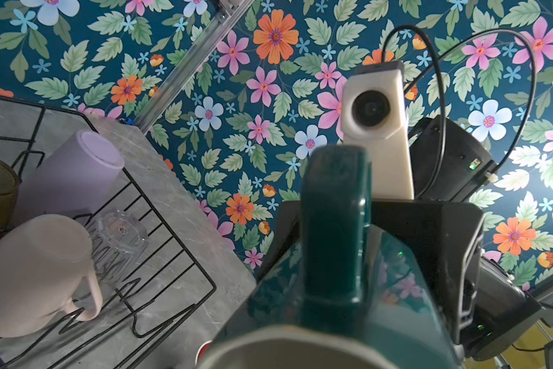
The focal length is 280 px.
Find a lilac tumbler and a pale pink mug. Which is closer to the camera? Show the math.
Lilac tumbler: at (76, 171), depth ≈ 33.3 cm
Pale pink mug: at (23, 277), depth ≈ 25.0 cm
Compare the depths: 25.0 < 33.3
Closer to the camera: pale pink mug
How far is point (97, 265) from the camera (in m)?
0.338
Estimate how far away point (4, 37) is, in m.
0.453
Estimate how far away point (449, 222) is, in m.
0.158
